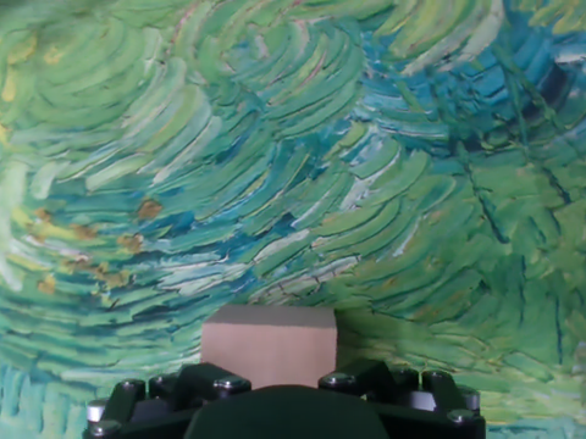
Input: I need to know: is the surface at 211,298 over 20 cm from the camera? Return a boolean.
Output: True
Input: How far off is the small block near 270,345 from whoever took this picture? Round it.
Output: 23 cm.
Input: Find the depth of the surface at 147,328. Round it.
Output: 29 cm.
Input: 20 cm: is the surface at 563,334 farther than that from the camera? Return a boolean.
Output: True
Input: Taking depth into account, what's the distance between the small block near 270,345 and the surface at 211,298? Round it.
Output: 7 cm.
